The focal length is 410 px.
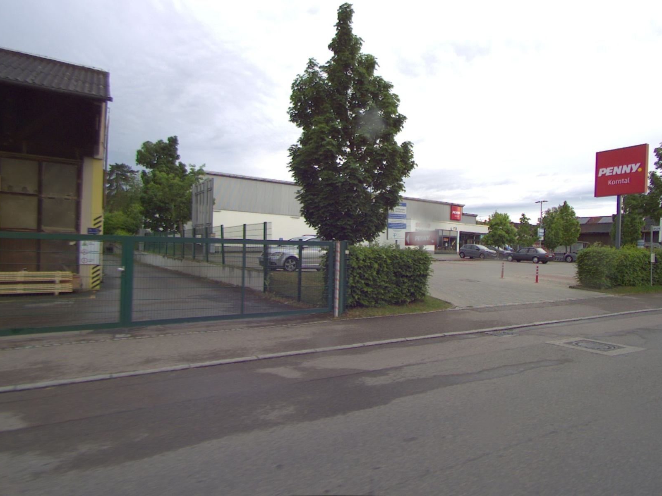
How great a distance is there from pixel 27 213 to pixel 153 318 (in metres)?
8.43

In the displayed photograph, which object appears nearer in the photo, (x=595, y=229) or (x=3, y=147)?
(x=3, y=147)

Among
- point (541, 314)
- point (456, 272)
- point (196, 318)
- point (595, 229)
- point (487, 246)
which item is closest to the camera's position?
point (196, 318)

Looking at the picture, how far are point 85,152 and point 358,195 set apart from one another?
30.9 ft

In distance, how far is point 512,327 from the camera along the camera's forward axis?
8.82 metres

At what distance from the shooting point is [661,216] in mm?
21020

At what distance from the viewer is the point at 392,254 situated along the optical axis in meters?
11.1

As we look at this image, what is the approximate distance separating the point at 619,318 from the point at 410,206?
157 feet

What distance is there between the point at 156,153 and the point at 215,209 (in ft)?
28.1

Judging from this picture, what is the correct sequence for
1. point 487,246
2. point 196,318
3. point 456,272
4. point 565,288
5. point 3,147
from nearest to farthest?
point 196,318
point 3,147
point 565,288
point 456,272
point 487,246

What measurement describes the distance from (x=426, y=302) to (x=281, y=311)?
428 cm

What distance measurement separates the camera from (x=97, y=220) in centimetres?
1410

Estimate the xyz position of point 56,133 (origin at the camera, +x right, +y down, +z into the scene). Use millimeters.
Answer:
(-9130, -3678, 13730)

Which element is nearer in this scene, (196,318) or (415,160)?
(196,318)

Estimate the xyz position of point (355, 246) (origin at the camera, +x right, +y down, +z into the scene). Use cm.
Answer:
(63, -3, 1040)

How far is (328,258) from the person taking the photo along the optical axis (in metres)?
9.57

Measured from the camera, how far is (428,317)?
30.7 ft

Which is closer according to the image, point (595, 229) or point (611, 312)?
point (611, 312)

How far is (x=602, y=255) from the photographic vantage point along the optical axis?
16.6m

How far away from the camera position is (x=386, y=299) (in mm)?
11147

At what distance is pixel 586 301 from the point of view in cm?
1300

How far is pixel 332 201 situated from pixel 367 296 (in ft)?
10.4

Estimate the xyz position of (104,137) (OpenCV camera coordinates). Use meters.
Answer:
(-8.53, -3.99, 15.47)
